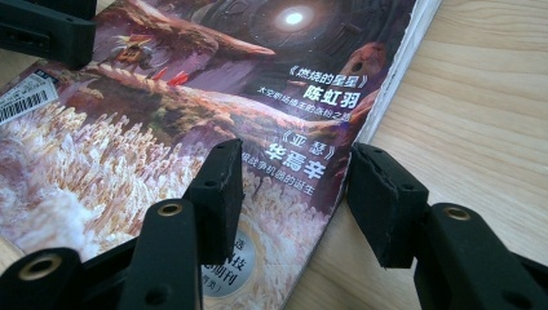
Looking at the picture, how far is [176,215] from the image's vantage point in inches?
2.51

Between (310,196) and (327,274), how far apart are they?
3.0 cm

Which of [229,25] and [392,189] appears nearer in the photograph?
[392,189]

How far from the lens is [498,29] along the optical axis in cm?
14.6

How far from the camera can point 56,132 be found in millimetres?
124

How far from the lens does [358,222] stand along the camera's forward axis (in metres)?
0.087

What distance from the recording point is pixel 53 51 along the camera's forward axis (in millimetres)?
139

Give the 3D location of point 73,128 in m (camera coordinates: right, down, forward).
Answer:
(-0.089, -0.012, 0.123)

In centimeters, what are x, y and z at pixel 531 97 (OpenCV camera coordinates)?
(11.5, -2.5, 12.4)

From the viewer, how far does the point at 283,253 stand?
84 mm

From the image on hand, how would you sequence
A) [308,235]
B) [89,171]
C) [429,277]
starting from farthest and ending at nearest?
[89,171]
[308,235]
[429,277]

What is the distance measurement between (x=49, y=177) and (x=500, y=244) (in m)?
0.143

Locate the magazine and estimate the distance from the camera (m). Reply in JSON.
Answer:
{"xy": [194, 97], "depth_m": 0.123}

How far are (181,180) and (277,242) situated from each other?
0.041 meters

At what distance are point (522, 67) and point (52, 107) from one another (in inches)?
8.89

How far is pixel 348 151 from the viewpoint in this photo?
9.5 centimetres

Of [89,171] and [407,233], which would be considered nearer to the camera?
[407,233]

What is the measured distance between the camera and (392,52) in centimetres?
10.9
